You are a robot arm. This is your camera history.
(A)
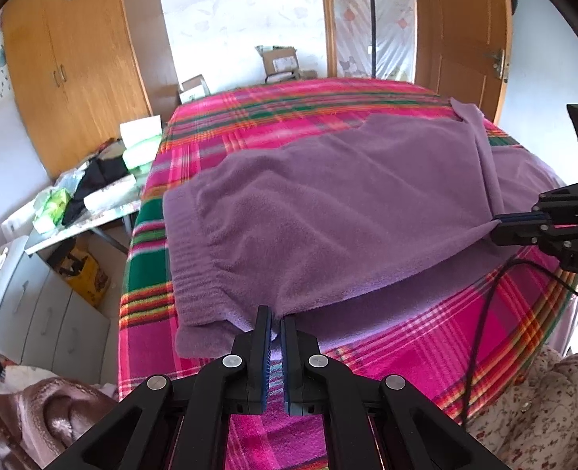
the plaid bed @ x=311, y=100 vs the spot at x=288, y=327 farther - The plaid bed @ x=311, y=100.
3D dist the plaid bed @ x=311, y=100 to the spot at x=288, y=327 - 18.4 in.
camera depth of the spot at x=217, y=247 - 5.6 in.
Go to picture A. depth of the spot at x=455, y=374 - 4.1 in.
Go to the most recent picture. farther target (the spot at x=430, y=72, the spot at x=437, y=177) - The spot at x=430, y=72.
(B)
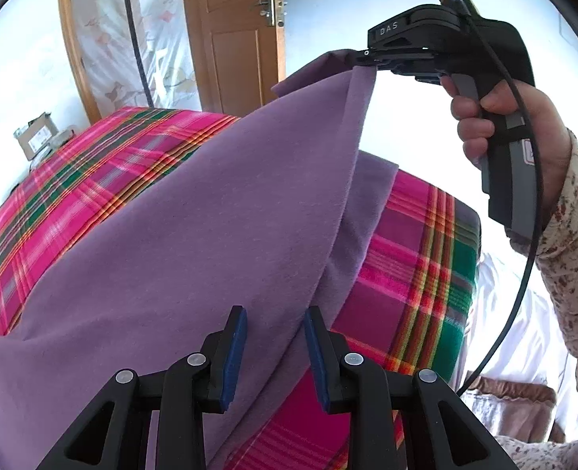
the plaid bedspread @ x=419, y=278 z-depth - 5.9 in.
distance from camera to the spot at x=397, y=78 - 32.1 in.
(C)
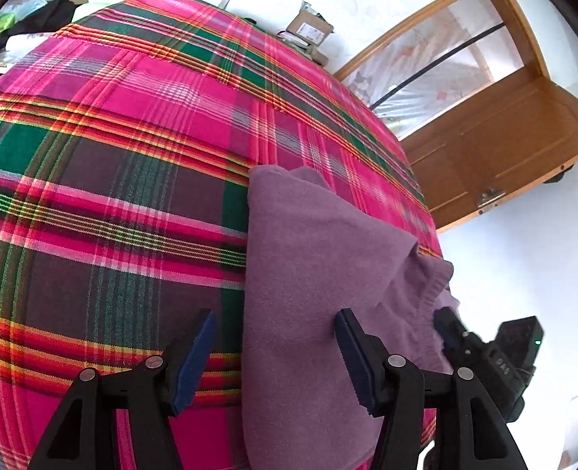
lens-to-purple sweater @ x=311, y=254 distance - 5.2 in.
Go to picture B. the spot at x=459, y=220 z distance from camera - 7.3 in.
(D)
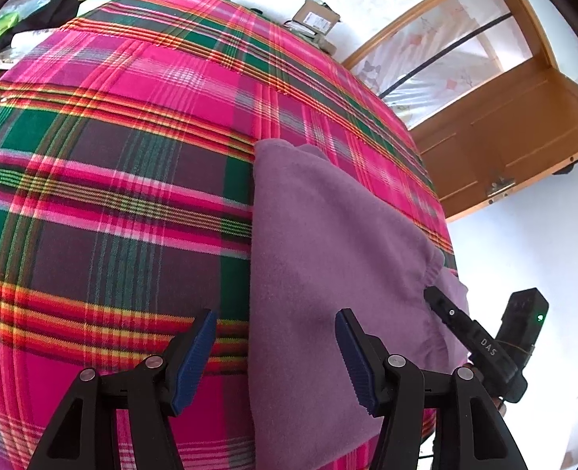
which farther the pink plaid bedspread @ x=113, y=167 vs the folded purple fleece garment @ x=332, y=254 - The folded purple fleece garment.
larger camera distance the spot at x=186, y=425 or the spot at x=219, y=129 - The spot at x=219, y=129.
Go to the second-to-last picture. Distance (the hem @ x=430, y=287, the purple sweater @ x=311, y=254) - 6.8 in.
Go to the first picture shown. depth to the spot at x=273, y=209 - 6.0 in.
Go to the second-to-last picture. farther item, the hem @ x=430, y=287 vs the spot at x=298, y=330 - The hem @ x=430, y=287.
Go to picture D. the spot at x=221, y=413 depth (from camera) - 3.9 in.
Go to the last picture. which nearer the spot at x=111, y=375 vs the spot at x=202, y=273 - The spot at x=111, y=375.
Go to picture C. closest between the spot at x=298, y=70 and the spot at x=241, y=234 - The spot at x=241, y=234.
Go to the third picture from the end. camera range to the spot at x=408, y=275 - 5.9 in.
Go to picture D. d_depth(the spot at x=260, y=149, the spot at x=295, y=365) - 1.9 in.
